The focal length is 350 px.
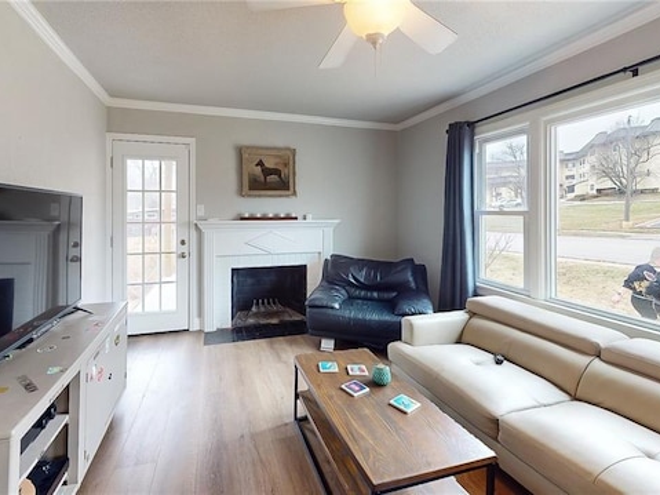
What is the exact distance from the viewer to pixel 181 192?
3.73 meters

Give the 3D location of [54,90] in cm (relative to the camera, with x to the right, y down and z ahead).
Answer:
(-192, -109, 230)

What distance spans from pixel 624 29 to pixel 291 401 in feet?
10.4

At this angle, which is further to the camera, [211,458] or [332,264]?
[332,264]

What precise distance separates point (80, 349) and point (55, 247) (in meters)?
0.61

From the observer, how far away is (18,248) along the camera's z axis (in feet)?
4.54

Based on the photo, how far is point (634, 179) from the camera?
241 cm

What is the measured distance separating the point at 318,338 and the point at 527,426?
2280mm

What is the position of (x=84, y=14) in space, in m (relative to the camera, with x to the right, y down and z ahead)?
(-1.47, -1.39, 1.99)

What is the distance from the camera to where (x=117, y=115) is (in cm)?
346

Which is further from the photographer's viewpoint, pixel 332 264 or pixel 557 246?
pixel 332 264

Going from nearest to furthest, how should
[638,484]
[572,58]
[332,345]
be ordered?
[638,484] → [572,58] → [332,345]

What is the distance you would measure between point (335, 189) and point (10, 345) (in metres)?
3.61

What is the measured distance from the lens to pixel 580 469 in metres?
1.35

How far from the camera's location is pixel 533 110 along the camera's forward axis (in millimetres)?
2917

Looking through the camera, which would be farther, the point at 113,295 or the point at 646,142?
the point at 113,295

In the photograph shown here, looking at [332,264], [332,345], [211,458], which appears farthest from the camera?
[332,264]

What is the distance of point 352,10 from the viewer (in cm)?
140

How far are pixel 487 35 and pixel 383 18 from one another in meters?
1.40

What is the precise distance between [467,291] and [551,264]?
0.74 meters

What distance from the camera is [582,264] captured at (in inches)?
107

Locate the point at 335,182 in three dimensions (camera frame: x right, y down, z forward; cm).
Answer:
(5, -82, 446)

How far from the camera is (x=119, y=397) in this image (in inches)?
81.3
